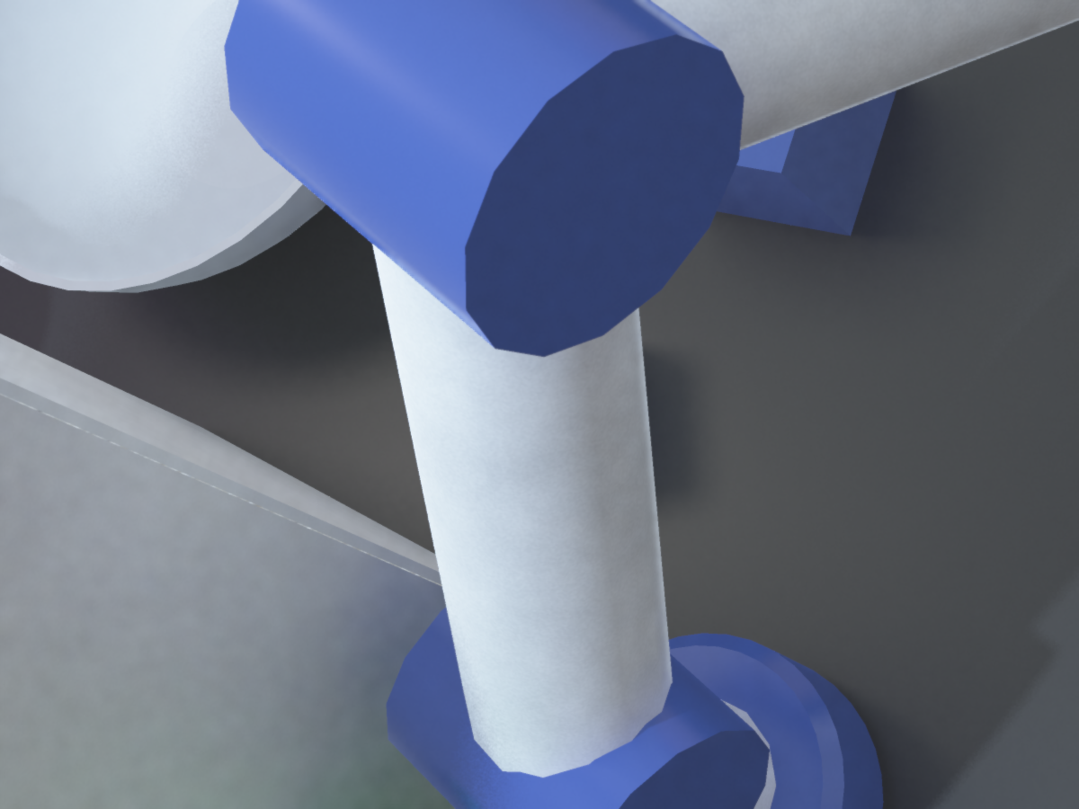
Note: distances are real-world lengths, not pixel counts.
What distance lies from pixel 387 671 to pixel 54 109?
28.7 cm

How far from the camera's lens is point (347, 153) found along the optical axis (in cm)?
41.6

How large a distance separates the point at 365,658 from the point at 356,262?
7.73 inches

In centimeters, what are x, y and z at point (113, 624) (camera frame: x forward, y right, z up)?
(54.1, -9.0, -4.7)

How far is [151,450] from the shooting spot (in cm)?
53.5

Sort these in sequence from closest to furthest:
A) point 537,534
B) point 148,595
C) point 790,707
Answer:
point 537,534, point 148,595, point 790,707

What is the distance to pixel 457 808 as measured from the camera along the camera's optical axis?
585mm

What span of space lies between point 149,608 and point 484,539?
9.1cm

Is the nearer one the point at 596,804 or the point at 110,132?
the point at 596,804

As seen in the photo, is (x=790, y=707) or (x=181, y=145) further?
(x=181, y=145)

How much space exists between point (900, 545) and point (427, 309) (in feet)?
0.850

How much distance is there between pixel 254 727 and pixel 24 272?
224 mm

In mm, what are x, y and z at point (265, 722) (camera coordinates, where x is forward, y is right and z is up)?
(596, -64, -74)

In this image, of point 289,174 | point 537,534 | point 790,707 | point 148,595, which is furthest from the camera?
point 289,174

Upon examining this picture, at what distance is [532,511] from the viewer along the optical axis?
0.485 m

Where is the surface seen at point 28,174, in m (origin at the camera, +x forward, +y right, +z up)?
(0.817, -0.163, 0.073)

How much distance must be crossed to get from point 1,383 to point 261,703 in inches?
5.07

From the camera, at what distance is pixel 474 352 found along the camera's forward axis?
450 mm

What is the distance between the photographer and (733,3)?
0.435 meters

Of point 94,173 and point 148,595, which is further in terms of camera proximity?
point 94,173

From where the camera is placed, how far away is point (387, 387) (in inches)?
30.11

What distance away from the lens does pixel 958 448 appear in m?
0.673

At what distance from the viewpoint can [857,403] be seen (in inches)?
27.17
